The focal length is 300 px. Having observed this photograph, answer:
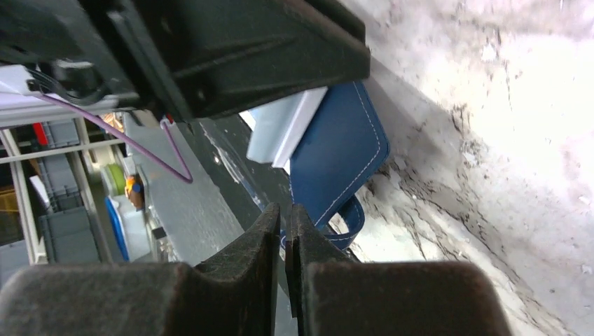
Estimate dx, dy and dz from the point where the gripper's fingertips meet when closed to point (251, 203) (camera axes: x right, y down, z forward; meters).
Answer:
(-0.045, 0.017, 0.176)

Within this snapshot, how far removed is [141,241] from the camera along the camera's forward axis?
6.602 feet

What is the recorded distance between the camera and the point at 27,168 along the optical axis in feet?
6.666

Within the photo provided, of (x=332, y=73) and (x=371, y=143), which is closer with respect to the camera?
(x=332, y=73)

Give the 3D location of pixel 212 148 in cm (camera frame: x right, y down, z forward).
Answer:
(-10.6, -2.6, 37.0)

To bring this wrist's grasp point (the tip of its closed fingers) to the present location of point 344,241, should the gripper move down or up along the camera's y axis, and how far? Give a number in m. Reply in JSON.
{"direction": "down", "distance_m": 0.022}

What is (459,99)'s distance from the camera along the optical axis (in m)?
0.137

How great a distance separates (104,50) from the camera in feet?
0.340

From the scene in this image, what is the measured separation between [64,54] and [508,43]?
0.580 ft

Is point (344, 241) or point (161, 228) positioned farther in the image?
point (161, 228)

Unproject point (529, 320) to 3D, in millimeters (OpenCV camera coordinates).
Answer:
(106, 69, 138)

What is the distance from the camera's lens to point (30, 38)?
114 mm

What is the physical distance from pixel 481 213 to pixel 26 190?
2637mm

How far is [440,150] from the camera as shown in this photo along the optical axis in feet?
0.493

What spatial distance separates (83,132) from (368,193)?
2511mm

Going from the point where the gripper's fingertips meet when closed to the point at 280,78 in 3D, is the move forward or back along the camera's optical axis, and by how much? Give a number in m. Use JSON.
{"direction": "back", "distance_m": 0.025}

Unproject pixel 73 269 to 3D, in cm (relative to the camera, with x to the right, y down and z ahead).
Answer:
(-2.5, 1.1, 3.3)

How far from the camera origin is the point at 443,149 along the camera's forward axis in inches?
5.86

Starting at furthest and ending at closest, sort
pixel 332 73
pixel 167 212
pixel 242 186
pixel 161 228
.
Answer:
1. pixel 161 228
2. pixel 167 212
3. pixel 242 186
4. pixel 332 73

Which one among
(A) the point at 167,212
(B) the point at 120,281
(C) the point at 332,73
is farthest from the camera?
(A) the point at 167,212

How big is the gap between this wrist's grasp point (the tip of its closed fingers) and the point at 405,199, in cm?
7.3

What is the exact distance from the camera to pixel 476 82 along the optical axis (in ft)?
0.426

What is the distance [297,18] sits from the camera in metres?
0.107

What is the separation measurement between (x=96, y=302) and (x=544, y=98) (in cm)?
14.6

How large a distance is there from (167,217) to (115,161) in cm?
198.5

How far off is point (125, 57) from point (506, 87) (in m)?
0.148

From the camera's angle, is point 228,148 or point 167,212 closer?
point 228,148
